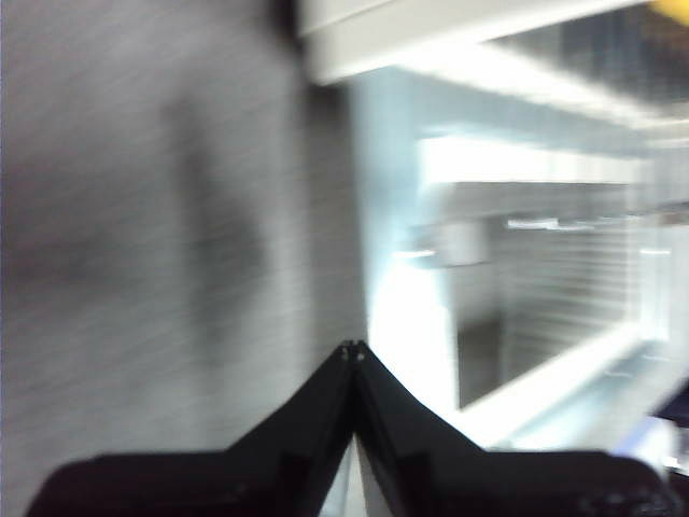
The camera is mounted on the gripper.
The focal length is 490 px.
* **the spot at pixel (340, 361) or the spot at pixel (261, 321) in front:** The spot at pixel (340, 361)
* **the spot at pixel (385, 484) → the spot at pixel (340, 361) length:** 0.038 meters
* **the spot at pixel (498, 294) to the spot at pixel (385, 484) depth separation:** 0.199 meters
* **the spot at pixel (293, 372) to the spot at pixel (498, 294) dist:** 0.145 meters
* **the spot at pixel (293, 372) depth from viewpoint:** 0.183 meters
